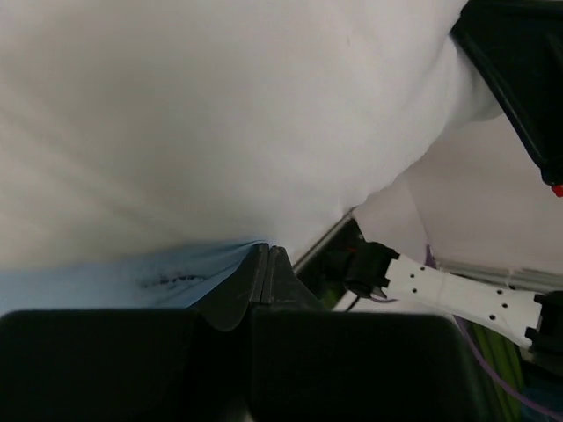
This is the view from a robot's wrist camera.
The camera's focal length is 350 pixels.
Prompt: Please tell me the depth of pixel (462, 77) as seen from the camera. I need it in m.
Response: 0.155 meters or so.

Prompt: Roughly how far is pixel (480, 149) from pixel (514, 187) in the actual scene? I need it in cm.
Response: ~9.4 centimeters

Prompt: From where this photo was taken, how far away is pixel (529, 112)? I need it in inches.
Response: 6.1 inches or so.

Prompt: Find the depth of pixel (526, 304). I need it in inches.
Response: The depth is 16.9 inches.

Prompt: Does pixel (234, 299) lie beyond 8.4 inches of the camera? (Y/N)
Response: N

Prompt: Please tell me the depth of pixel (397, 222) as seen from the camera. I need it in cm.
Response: Looks like 78.5 centimeters.

